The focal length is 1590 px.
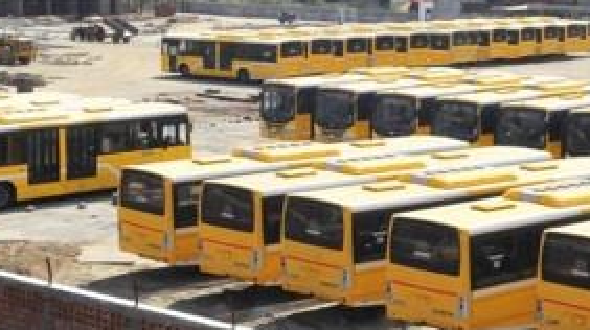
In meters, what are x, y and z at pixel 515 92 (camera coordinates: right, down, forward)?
(5.89, -1.93, 42.09)

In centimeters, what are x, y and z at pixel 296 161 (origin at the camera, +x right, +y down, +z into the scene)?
(2, -6, 3066)

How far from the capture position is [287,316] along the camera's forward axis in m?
26.0

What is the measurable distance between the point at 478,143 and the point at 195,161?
467 inches

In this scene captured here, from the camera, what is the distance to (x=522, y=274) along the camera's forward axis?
23.7 meters

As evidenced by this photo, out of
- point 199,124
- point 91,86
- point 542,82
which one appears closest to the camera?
point 542,82

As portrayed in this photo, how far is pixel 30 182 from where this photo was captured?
121 feet

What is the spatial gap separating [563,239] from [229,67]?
156ft

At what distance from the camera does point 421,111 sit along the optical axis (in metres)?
41.3

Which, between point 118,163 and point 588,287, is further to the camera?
point 118,163

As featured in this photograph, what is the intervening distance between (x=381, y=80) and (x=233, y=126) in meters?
8.39

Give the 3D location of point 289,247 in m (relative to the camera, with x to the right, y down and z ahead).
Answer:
(-0.08, 1.34, 25.91)

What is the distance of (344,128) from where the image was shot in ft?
142

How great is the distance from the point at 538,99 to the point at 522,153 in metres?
8.43

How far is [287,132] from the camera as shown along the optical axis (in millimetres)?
45824

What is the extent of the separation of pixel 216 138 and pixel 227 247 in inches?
898

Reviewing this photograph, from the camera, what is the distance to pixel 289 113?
45.6 m

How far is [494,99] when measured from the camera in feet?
133

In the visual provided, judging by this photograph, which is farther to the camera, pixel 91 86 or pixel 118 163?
pixel 91 86

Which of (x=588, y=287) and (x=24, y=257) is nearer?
(x=588, y=287)

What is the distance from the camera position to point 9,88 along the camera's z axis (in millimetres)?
64361

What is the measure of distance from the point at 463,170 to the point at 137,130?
39.0ft

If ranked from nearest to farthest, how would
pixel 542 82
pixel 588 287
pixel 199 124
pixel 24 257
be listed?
pixel 588 287, pixel 24 257, pixel 542 82, pixel 199 124
